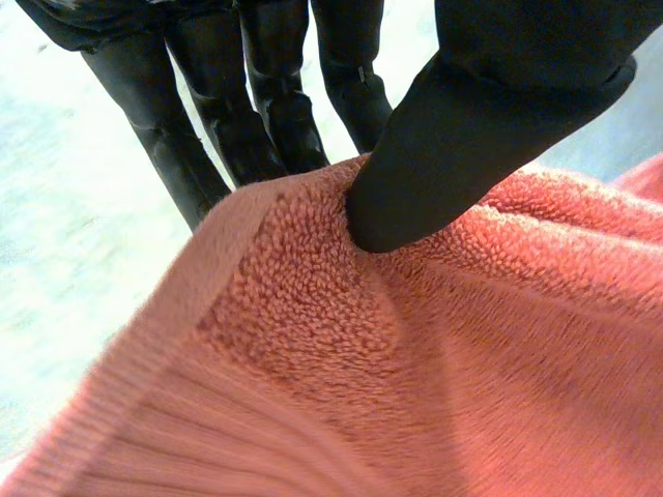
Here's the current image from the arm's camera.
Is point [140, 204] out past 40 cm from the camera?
yes
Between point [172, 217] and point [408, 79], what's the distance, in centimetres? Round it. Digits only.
48
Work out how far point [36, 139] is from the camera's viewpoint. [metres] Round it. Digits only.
0.53
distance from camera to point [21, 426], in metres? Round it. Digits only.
0.54
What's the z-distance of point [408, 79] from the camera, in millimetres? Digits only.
732
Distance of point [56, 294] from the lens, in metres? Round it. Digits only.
0.55
